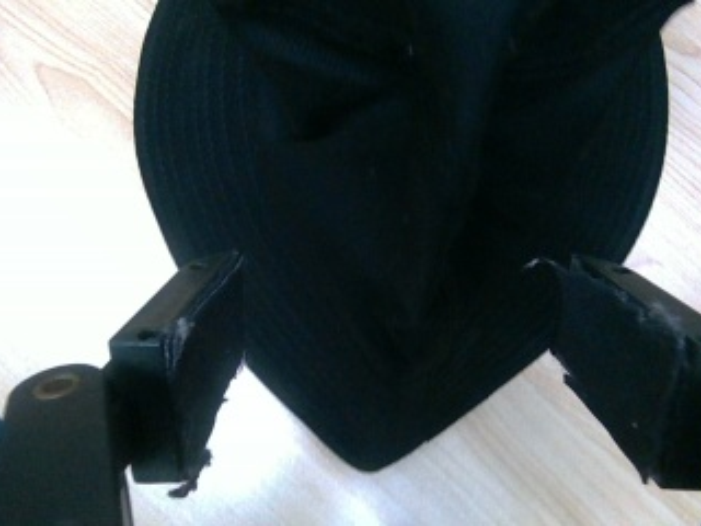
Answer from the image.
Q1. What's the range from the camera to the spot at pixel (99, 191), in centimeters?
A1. 22.5

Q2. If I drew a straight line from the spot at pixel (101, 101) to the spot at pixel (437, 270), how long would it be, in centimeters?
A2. 17.9

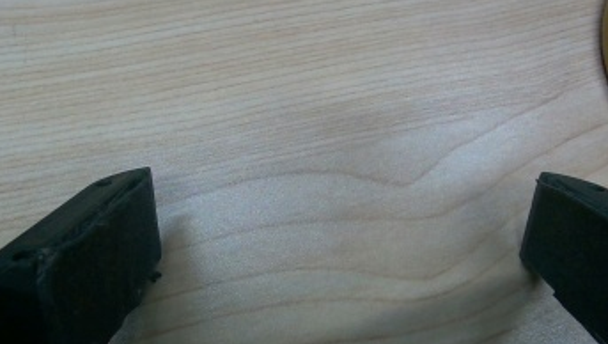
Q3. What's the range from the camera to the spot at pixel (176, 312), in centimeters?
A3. 10.0

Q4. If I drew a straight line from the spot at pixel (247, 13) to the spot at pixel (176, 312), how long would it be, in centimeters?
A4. 10.5

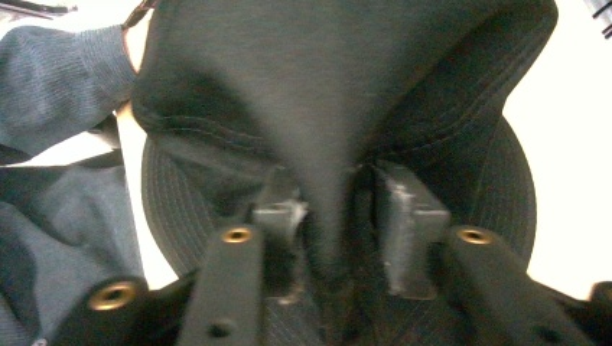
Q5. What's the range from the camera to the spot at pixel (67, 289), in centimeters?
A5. 33.5

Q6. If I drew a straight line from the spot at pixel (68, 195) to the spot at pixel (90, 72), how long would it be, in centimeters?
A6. 18.0

